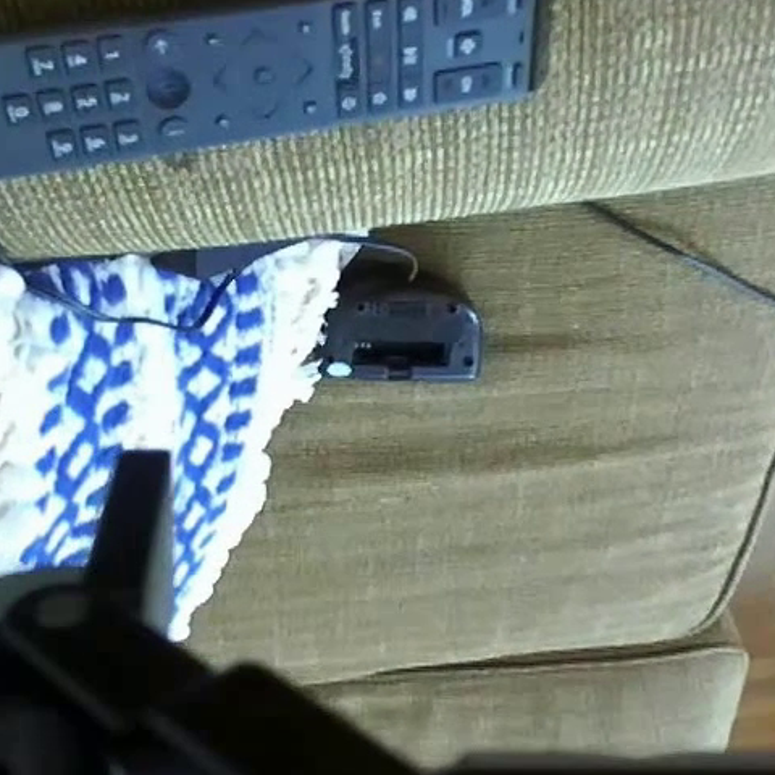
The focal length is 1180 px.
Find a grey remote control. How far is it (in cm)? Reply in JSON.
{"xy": [62, 99], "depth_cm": 32.8}
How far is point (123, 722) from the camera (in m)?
0.10
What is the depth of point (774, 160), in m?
0.42
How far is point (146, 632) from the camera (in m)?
0.11
